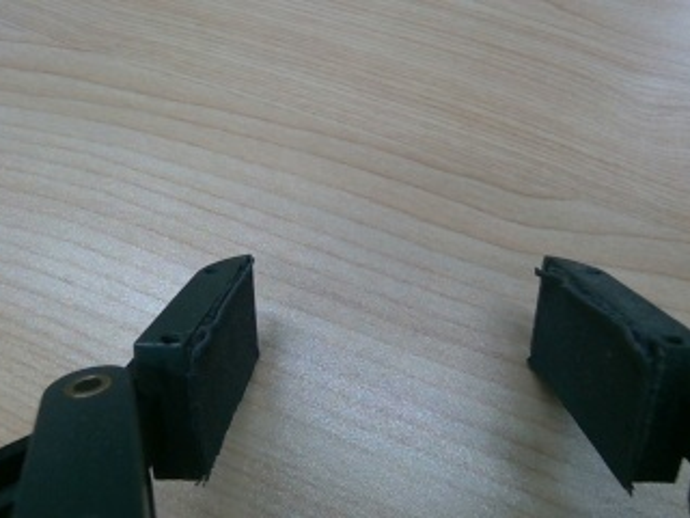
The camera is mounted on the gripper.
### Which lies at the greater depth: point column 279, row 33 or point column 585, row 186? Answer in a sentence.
Between point column 279, row 33 and point column 585, row 186, the more distant from the lens is point column 279, row 33.

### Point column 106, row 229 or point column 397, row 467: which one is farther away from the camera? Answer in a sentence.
Seen from the camera, of point column 106, row 229 and point column 397, row 467 the further one is point column 106, row 229.

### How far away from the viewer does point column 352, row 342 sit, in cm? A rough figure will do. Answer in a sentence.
Point column 352, row 342 has a depth from the camera of 11 cm.

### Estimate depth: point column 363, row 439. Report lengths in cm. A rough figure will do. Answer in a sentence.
The estimated depth of point column 363, row 439 from the camera is 10 cm.

